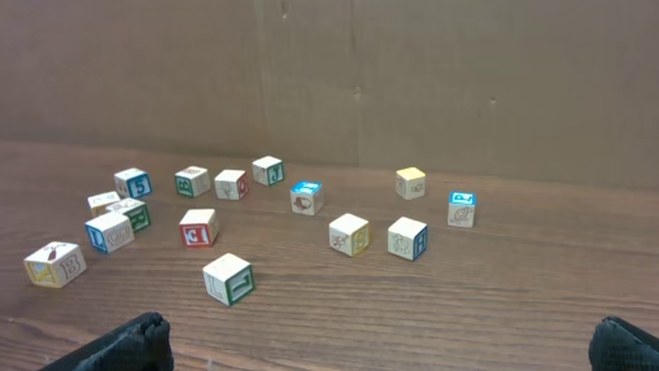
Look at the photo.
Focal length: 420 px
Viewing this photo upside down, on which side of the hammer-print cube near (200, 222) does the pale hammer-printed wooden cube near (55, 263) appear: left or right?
right
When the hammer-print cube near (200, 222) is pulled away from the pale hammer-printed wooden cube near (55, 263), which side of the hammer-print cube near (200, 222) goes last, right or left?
left
